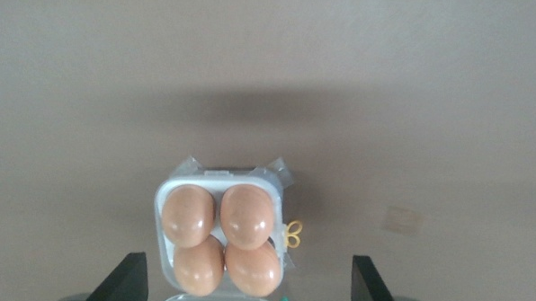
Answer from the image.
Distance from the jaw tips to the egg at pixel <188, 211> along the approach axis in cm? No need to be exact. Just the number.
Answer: 9
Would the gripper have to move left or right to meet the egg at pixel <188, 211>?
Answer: left
